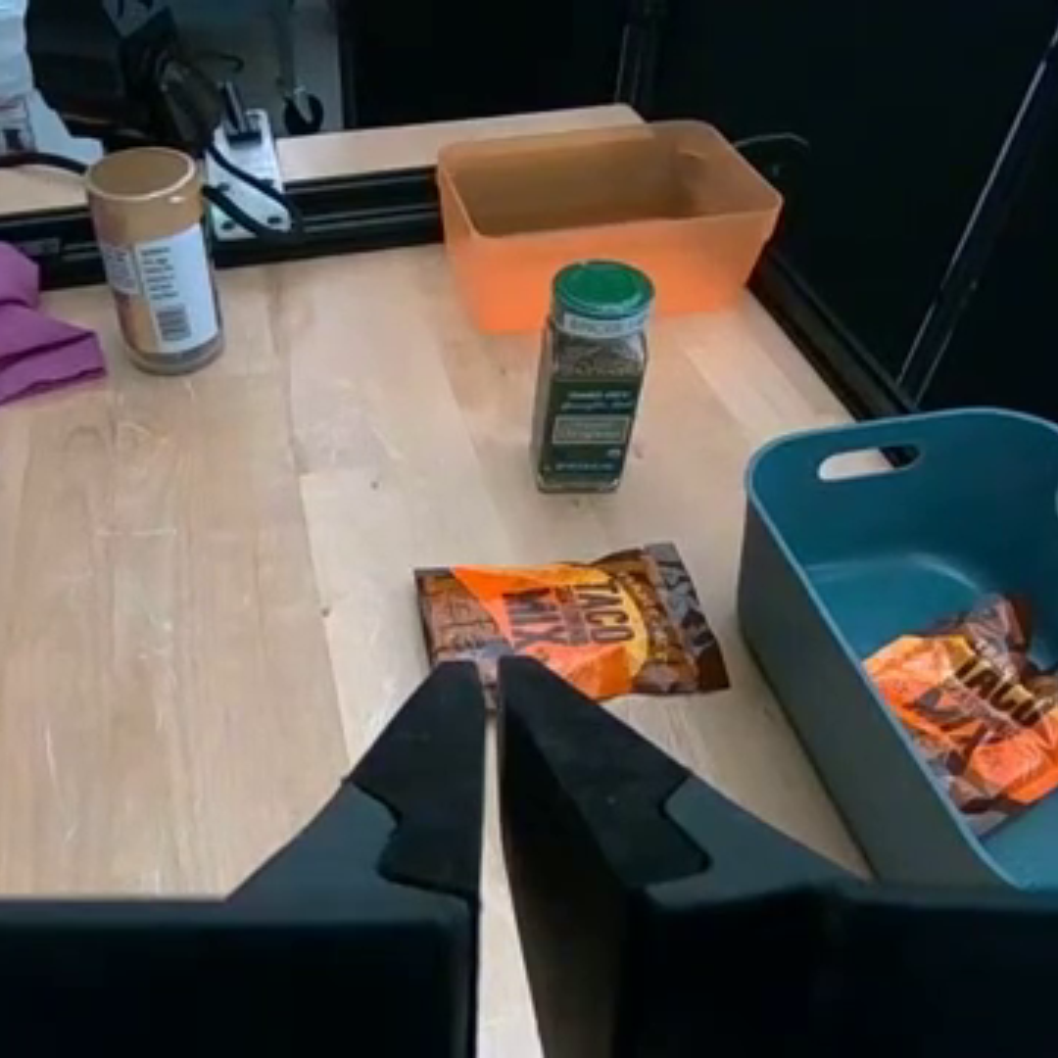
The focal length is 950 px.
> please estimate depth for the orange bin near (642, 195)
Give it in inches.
25.8 in
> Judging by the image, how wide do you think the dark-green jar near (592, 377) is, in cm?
4.6 cm
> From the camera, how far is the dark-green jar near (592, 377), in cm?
42.5 cm
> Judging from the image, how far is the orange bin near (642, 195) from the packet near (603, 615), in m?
0.377 m
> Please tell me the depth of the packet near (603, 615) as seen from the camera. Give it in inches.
16.0 in
